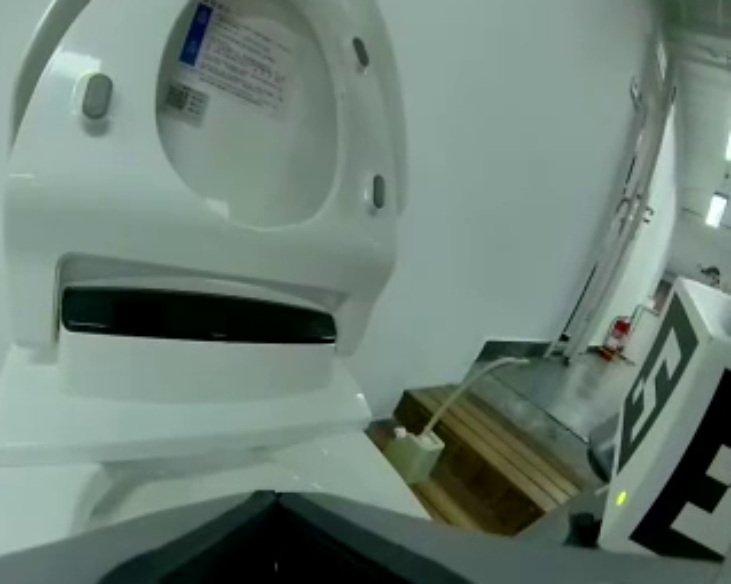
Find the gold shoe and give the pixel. no gold shoe in this image
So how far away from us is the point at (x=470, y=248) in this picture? 98.9 cm
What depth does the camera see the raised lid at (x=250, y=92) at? 35.9 cm
